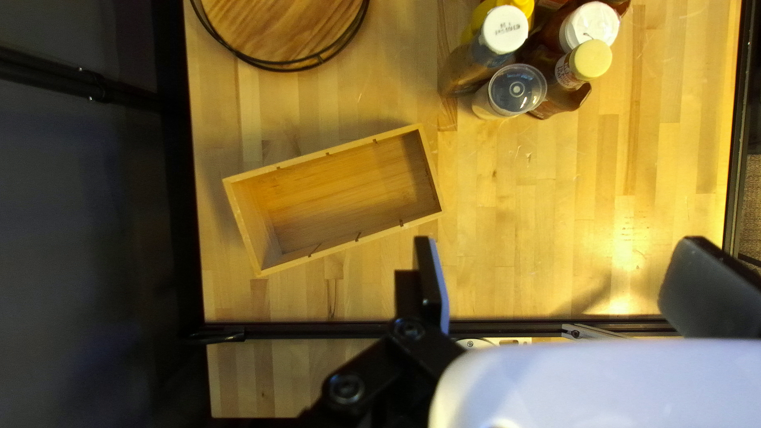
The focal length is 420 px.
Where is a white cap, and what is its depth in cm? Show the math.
Pixel: (505, 23)
Endpoints: (481, 29), (528, 29)
Span in the image = 528 − 481 = 47 px
Physical span ≈ 4.2 cm
Depth = focal length × physical span ÷ span in the image = 420 × 4.2 ÷ 47 = 37.5 cm
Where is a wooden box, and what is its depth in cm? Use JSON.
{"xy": [334, 198], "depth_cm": 60.2}
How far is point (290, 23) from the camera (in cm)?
55.8
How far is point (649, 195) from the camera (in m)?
0.60
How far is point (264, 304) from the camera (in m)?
0.63
